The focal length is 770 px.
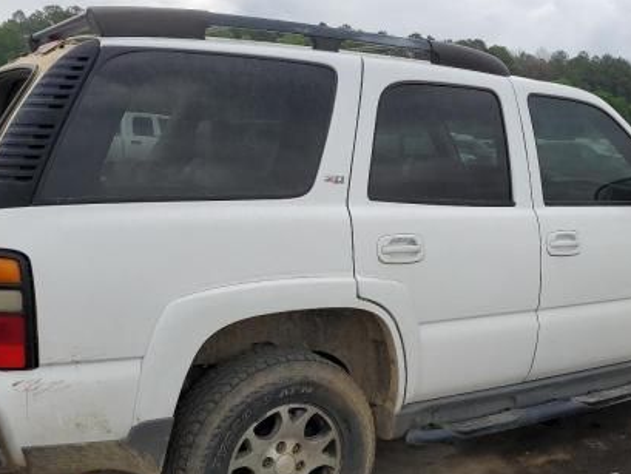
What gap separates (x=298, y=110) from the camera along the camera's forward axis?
291 centimetres

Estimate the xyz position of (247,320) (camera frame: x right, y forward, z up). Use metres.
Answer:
(-0.25, 2.86, -0.31)

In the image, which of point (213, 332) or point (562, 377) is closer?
point (213, 332)

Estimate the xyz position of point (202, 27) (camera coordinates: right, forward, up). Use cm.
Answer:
(-41, 285, 76)

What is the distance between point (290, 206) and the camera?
280 cm

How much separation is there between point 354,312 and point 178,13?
1293 mm

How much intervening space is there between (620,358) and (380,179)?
5.73ft

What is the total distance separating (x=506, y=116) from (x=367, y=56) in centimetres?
73

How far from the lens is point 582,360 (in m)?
3.62

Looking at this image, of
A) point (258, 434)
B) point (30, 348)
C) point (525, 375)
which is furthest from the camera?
point (525, 375)

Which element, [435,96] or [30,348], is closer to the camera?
[30,348]

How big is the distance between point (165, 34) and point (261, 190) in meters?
0.65

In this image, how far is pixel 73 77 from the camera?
2.59 meters

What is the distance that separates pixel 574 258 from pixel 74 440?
225 cm

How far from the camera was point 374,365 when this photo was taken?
10.5 ft

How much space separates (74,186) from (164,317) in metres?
0.50

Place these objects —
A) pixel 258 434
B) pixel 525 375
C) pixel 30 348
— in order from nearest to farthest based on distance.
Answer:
pixel 30 348
pixel 258 434
pixel 525 375

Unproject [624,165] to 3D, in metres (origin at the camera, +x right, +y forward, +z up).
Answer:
(1.56, 3.81, 0.36)

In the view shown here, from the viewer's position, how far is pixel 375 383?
320cm

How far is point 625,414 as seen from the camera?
4642mm

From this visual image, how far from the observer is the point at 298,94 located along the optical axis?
292cm

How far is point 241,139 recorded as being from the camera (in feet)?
9.20

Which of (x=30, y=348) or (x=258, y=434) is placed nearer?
(x=30, y=348)
